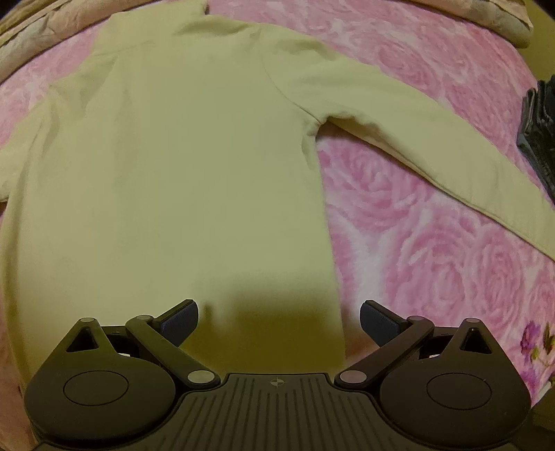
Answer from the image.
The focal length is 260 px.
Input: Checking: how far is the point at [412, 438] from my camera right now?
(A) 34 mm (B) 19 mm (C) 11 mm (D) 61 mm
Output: (A) 34 mm
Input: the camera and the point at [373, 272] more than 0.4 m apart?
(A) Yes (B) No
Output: (B) No
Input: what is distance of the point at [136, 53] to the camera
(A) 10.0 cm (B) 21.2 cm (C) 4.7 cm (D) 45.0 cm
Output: (B) 21.2 cm
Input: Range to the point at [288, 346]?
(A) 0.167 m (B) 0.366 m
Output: (A) 0.167 m
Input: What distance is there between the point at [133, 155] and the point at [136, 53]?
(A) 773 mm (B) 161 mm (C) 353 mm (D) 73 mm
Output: (B) 161 mm
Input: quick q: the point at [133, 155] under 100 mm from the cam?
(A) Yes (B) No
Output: (B) No
